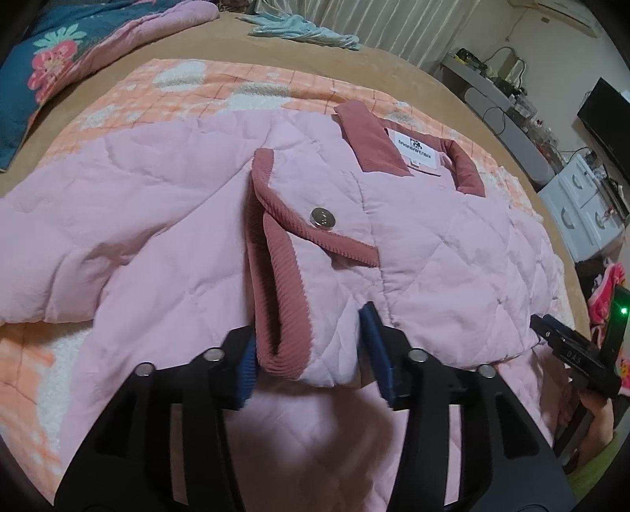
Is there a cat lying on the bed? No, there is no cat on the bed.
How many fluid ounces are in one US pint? 16 fluid ounces
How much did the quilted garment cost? The photo can't tell us what the garment cost.
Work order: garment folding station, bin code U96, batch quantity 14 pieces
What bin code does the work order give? U96
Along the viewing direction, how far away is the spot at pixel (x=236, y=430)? About 3.3 inches.
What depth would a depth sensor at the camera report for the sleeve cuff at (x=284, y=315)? It's about 3.5 inches away.
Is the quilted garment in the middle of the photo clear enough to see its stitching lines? Yes, the garment is clear enough that its stitching lines can be seen.
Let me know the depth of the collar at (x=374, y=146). Estimated at 9.3 inches.
